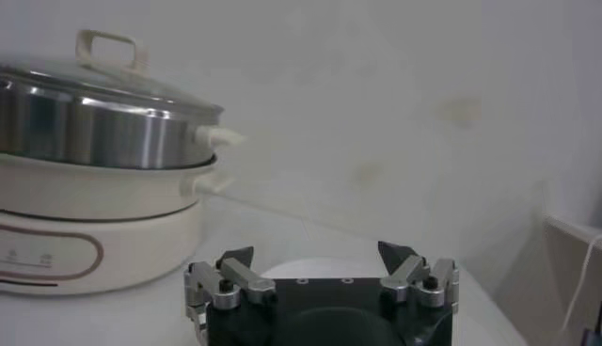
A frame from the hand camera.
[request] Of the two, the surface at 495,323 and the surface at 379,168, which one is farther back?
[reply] The surface at 379,168.
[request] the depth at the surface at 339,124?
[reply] 676 mm.
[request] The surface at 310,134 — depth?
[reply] 687 mm.
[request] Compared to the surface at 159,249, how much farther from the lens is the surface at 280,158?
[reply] 340 mm.
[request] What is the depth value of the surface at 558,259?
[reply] 644 mm.
